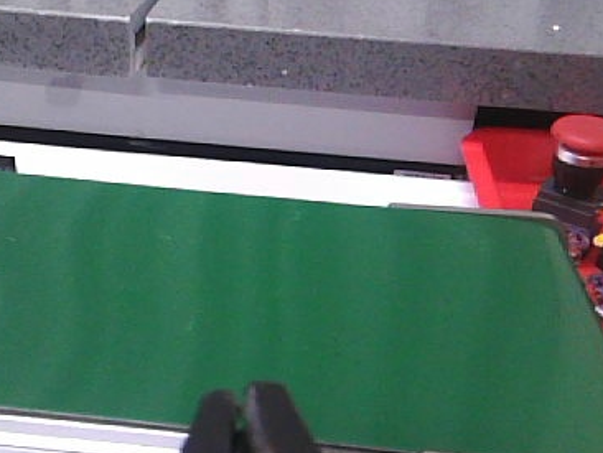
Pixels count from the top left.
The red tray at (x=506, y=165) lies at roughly 22 inches from the camera.
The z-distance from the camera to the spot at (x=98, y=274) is 12 inches.
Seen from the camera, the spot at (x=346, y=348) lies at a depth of 11 inches.
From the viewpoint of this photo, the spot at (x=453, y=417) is 10 inches away.
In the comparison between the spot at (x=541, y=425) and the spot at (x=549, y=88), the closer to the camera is the spot at (x=541, y=425).
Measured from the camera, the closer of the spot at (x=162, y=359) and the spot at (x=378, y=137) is the spot at (x=162, y=359).
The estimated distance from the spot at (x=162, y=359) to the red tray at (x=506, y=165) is 14 inches.
